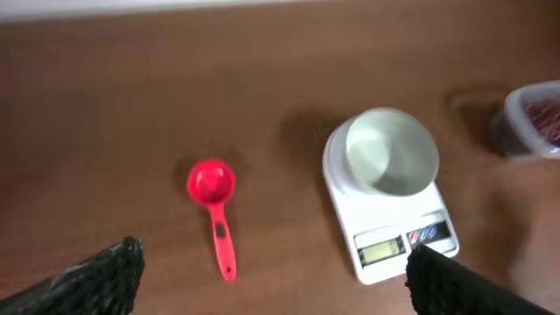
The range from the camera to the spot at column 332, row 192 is 15.4 in.
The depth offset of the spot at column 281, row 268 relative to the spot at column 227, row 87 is -3.6 in.
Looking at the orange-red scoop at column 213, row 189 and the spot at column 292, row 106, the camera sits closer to the orange-red scoop at column 213, row 189.
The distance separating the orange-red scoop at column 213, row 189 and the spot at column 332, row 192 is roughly 6.4 in.
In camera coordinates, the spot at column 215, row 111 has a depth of 17.2 in.
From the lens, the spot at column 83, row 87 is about 16.6 in away.
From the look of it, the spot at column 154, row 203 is 14.7 in from the camera.
